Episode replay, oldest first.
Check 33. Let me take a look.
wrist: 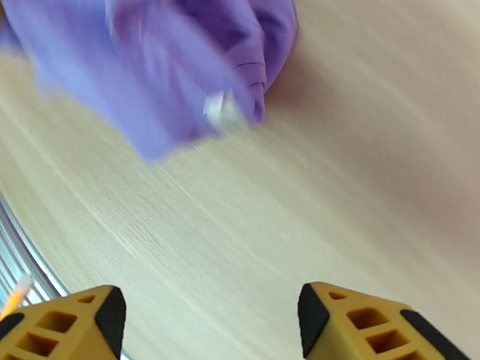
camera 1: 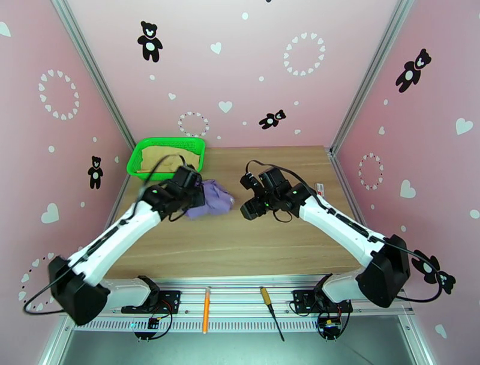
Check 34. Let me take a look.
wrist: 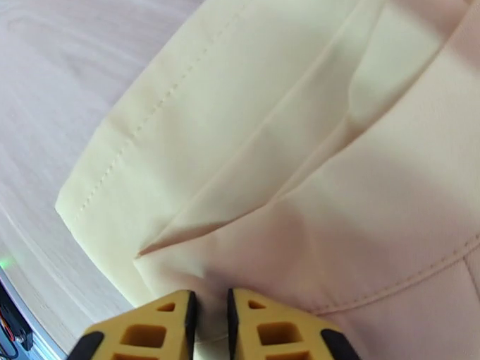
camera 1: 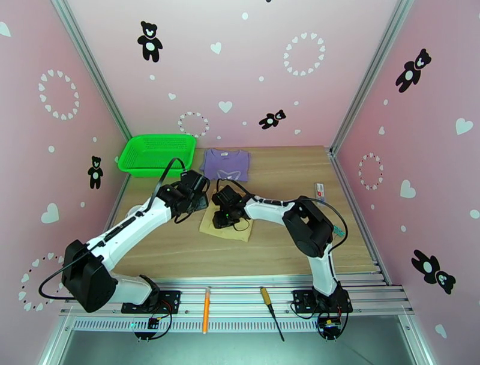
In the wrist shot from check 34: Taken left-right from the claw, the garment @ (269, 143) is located 1.6 cm to the right.
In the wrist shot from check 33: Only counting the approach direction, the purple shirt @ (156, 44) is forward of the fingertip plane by 10.0 cm.
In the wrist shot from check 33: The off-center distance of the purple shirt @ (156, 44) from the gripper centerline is 3.0 cm to the left.
